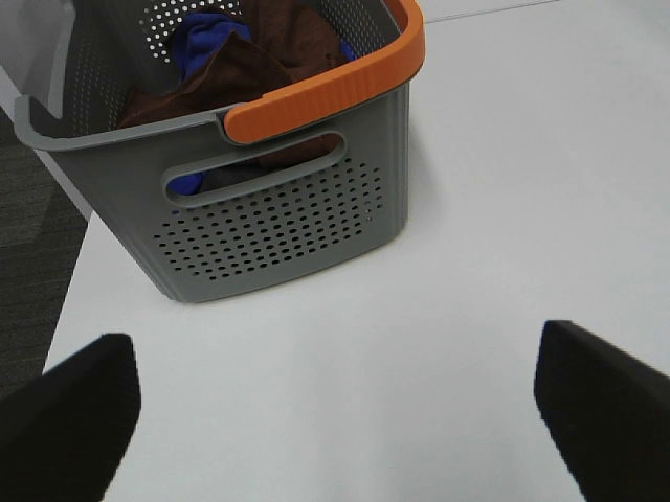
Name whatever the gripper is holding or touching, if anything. Nothing
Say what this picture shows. A grey plastic basket with an orange handle, holding brown and blue fabric, sits on a white surface in front of two dark gripper fingers.
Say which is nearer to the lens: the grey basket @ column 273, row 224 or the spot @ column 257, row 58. the grey basket
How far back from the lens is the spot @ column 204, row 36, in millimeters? approx. 597 mm
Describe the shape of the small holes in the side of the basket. The small holes are rounded, like little ovals.
